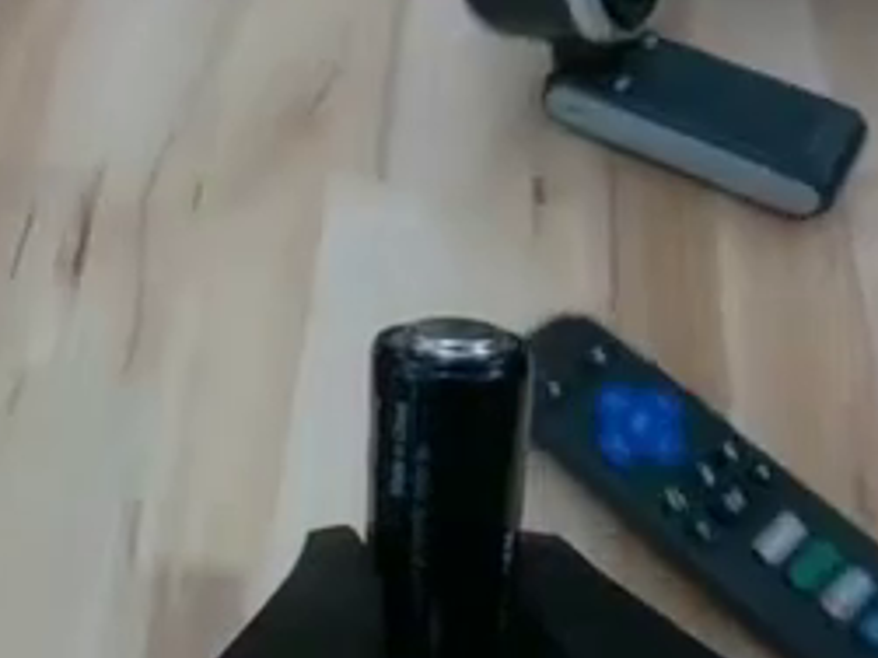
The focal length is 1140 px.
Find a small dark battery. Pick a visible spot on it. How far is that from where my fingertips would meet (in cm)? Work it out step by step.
Where the fingertips would meet: at (437, 577), depth: about 11.0 cm
Small dark battery: at (449, 365), depth: about 9.2 cm
Forward = object depth - fingertip depth = 9.2 - 11.0 = -1.8 cm
Right of the fingertips: about -0.1 cm
Down from the fingertips: about -2.0 cm
Distance = sqrt(forward^2 + right^2 + down^2) = sqrt((-1.8)^2 + (-0.1)^2 + (-2.0)^2) = 2.7 cm
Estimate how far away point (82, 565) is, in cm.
31.8
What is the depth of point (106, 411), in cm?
34.7
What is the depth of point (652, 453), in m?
0.306
